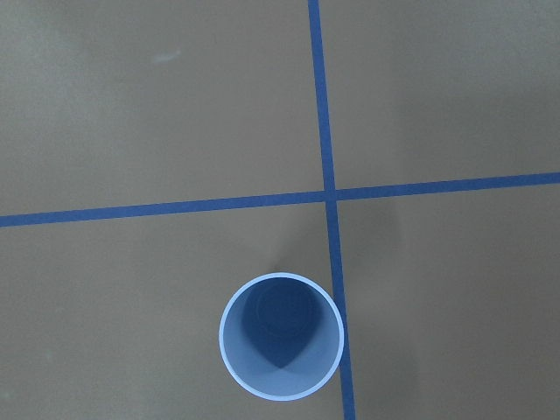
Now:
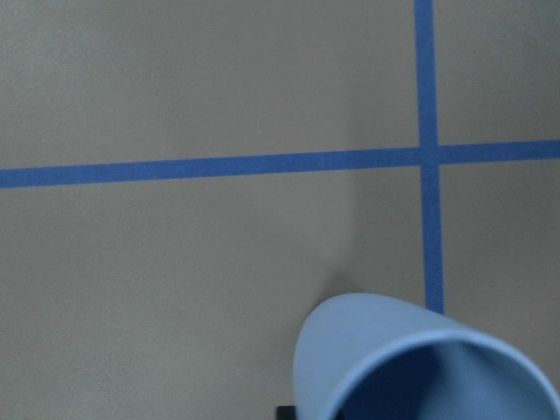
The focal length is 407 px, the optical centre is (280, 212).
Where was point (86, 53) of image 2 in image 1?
[128, 141]
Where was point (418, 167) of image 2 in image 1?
[324, 203]
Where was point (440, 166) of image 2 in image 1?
[337, 202]
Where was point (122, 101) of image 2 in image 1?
[149, 168]
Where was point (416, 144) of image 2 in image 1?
[322, 189]
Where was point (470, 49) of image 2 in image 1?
[352, 133]
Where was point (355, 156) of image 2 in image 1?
[286, 197]
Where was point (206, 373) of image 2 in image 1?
[199, 331]
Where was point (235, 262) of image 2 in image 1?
[216, 262]
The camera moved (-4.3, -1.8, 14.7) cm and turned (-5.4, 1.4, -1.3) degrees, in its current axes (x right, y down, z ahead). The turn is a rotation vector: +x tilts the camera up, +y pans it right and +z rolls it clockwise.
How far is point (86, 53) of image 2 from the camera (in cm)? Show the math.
Same point in image 1: (128, 141)
Lens distortion: small
Corrected for the turn = (128, 141) rotated by (5.4, -1.4, 1.3) degrees = (115, 96)
Disparity in y = 96 - 53 = 43 px
Pixels from centre = 96 - 212 = -116 px
Depth = (focal length * move down - pixels from centre * move ahead) / disparity = (407 * (-1.8) - (-116) * 14.7) / 43 = (-732.6 - (-1705.2)) / 43 = 972.6 / 43 = 22.6 cm
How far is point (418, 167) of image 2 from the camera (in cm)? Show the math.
Same point in image 1: (324, 203)
Lens distortion: small
Corrected for the turn = (324, 203) rotated by (5.4, -1.4, 1.3) degrees = (315, 165)
Disparity in x = 315 - 418 = -103 px
Pixels from centre = 315 - 280 = 35 px
Depth = (focal length * move right - pixels from centre * move ahead) / disparity = (407 * (-4.3) - 35 * 14.7) / (-103) = (-1750.1 - 514.5) / (-103) = -2264.6 / (-103) = 22.0 cm
